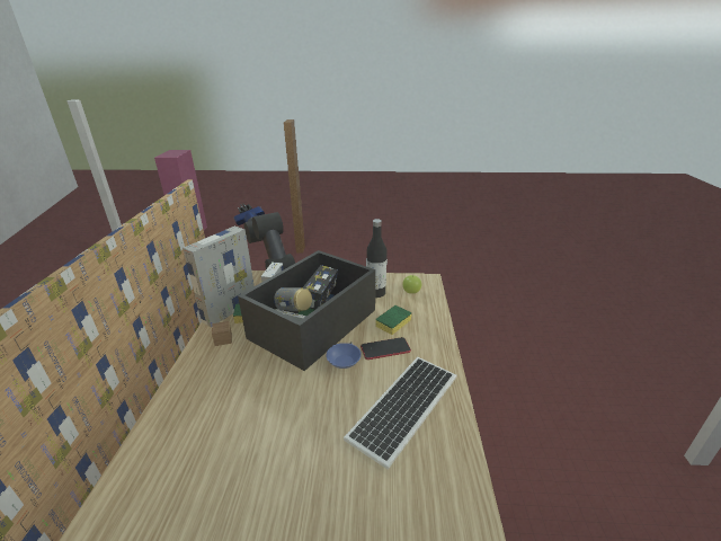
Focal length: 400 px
From where the picture was taken, the box seen at <219, 273> is about 4 feet away.
The vector from the bottle seen at <377, 258> to the box seen at <219, 273> has a length of 2 feet.
From the camera's viewpoint, the farther of the block seen at <221, 334> and the keyboard seen at <400, 411> is the block.
